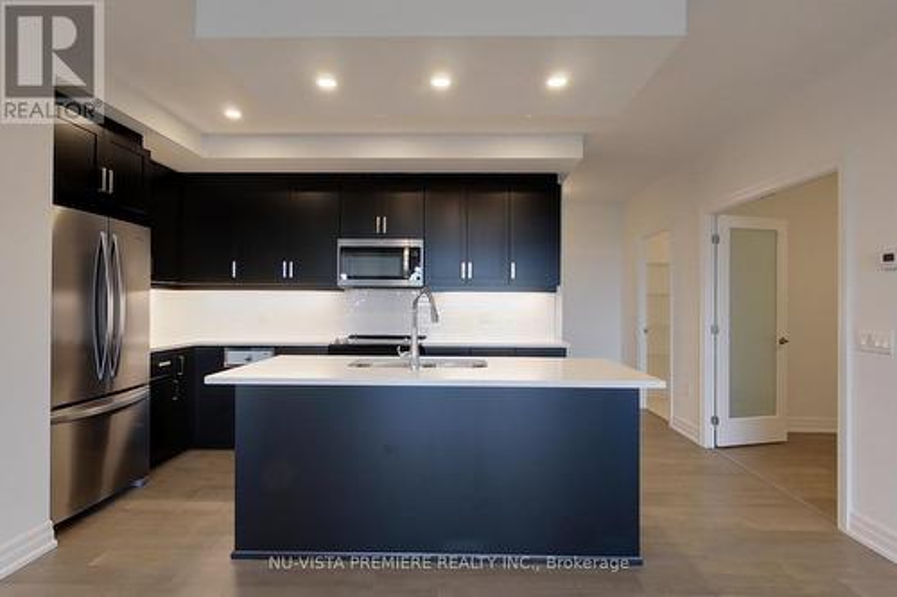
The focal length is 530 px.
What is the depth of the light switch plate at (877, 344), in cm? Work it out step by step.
Endpoints: (856, 340), (893, 344)
Physical span ≈ 19.2 cm
Span in the image = √((893 − 856)² + (344 − 340)²) = 37 px
Depth = focal length × physical span / span in the image = 530 × 19.2 / 37 = 275.0 cm
